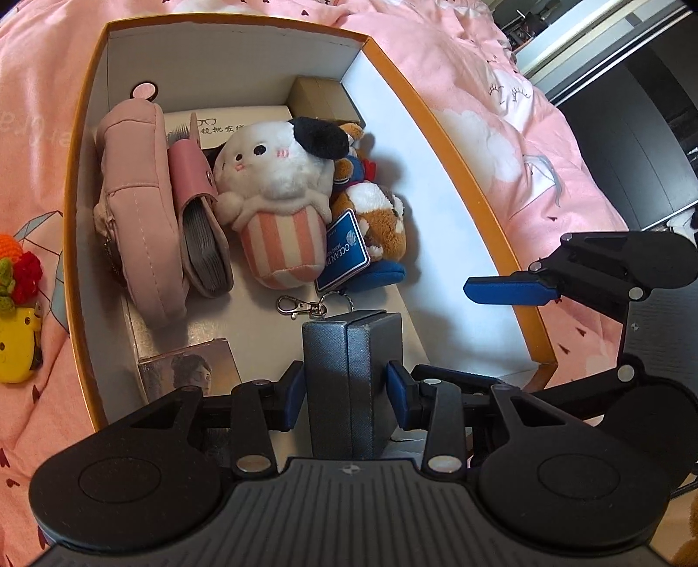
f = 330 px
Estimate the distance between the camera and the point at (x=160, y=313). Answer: Roughly 13.9 centimetres
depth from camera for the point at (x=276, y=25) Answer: Roughly 18.0 centimetres
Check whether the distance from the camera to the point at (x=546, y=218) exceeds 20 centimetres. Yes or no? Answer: Yes
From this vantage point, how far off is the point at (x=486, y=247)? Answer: Roughly 19.5 centimetres
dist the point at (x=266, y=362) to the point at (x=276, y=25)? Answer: Roughly 24.8 centimetres
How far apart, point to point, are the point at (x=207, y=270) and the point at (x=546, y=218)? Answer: Roughly 37.2 centimetres
